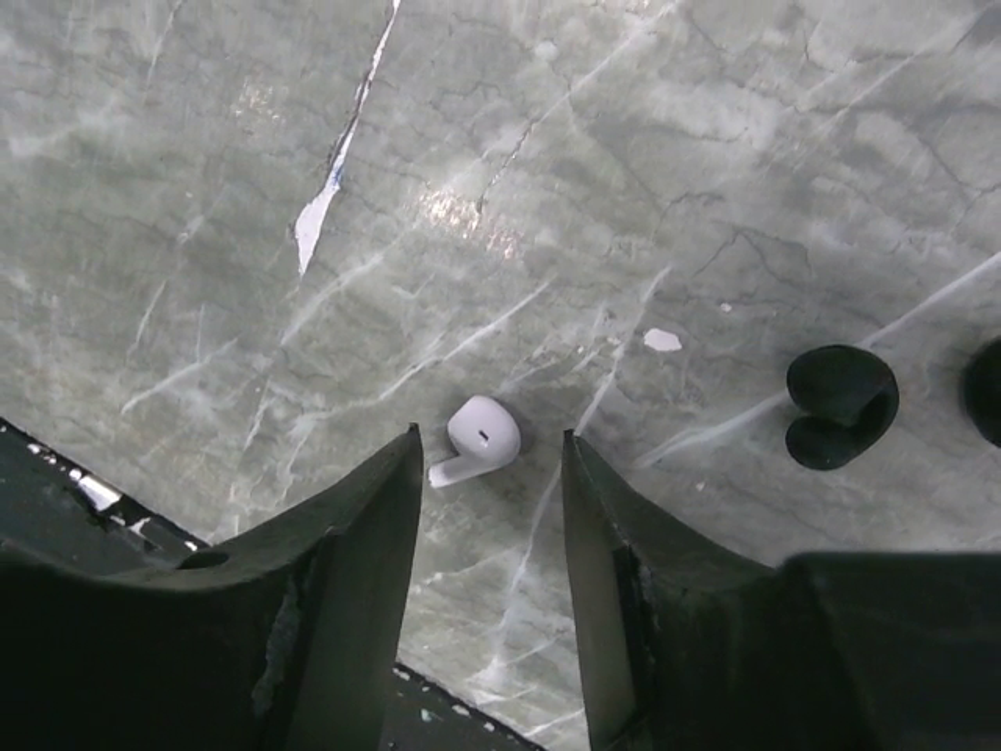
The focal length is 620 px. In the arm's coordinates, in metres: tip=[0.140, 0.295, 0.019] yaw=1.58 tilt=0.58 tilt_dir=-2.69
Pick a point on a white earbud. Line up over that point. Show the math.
White earbud: pixel (482, 434)
Going straight down, the gripper lands at: (490, 448)
Gap right in the image ≈ -0.002 m
Gap up in the image ≈ 0.004 m
Image right, in the arm's axes = (cos(yaw), sin(yaw)) = (cos(1.58), sin(1.58)) = (-0.009, 1.000)
Image up, in the arm's axes = (-sin(yaw), cos(yaw)) = (-1.000, -0.009)
Move = gap right × image right + gap up × image up = -0.002 × (-0.009, 1.000) + 0.004 × (-1.000, -0.009) = (-0.004, -0.002) m
Goal = tip + move = (0.140, 0.295) + (-0.004, -0.002) = (0.136, 0.293) m
Length of the move = √((-0.004)² + (-0.002)²) = 0.004 m
Lined up before moving (within 0.02 m)? 0.004 < 0.02, so yes
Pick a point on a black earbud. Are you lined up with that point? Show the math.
Black earbud: pixel (842, 406)
Going straight down, the gripper lands at: (490, 448)
Gap right in the image ≈ 0.074 m
Gap up in the image ≈ 0.019 m
Image right, in the arm's axes = (cos(yaw), sin(yaw)) = (cos(1.58), sin(1.58)) = (-0.009, 1.000)
Image up, in the arm's axes = (-sin(yaw), cos(yaw)) = (-1.000, -0.009)
Move = gap right × image right + gap up × image up = 0.074 × (-0.009, 1.000) + 0.019 × (-1.000, -0.009) = (-0.020, 0.074) m
Goal = tip + move = (0.140, 0.295) + (-0.020, 0.074) = (0.120, 0.369) m
Length of the move = √((-0.020)² + 0.074²) = 0.077 m
Lined up (within 0.02 m)? 0.077 ≥ 0.02, so no
